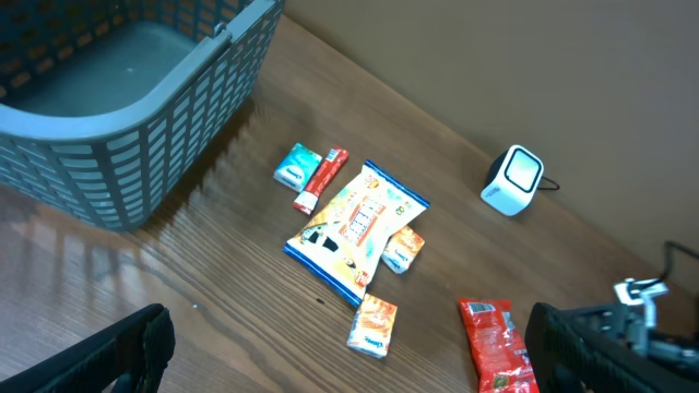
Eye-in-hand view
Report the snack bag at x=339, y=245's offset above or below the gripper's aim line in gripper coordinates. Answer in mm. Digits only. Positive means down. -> 229
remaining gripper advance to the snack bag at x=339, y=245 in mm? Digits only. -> 380
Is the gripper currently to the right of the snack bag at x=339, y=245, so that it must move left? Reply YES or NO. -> YES
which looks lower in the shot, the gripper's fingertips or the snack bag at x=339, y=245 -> the gripper's fingertips
